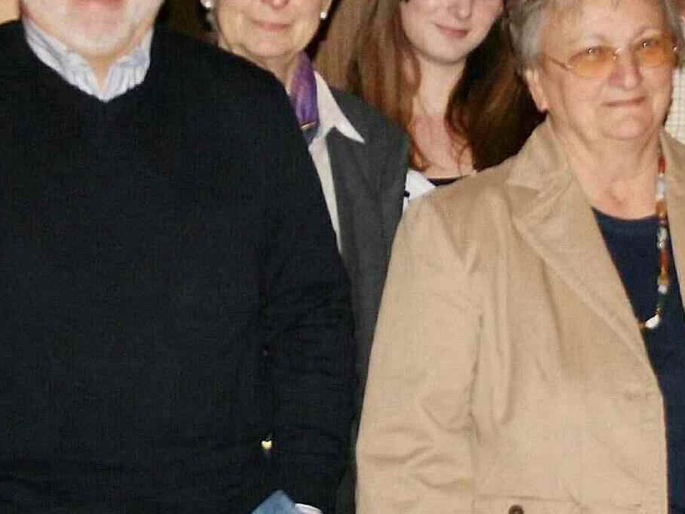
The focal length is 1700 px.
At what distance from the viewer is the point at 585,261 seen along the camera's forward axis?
77.6 inches

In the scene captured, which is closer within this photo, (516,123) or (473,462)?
(473,462)

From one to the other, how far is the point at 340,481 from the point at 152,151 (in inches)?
19.4

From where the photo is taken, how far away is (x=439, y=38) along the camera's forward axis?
258cm

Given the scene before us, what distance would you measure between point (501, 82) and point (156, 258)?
0.93m

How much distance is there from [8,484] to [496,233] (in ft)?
2.03

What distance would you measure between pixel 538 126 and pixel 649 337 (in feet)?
2.16

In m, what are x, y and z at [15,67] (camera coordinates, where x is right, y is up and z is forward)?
(-0.36, 0.21, 1.92)

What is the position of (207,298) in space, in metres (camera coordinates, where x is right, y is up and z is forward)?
(-0.15, -0.05, 1.90)

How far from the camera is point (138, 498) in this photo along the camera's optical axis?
6.09 ft

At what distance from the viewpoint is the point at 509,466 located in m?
1.94

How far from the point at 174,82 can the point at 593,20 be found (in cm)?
50

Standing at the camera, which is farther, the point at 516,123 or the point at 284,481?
the point at 516,123

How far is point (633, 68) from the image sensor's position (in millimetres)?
2007

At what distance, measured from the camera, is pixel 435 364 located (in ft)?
6.41

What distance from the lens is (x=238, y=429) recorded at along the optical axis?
1.94 m

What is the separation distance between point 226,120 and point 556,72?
404 mm

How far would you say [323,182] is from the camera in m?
2.30

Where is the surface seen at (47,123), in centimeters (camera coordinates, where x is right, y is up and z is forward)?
(-32, 15, 189)

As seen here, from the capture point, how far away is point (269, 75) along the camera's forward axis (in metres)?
2.13
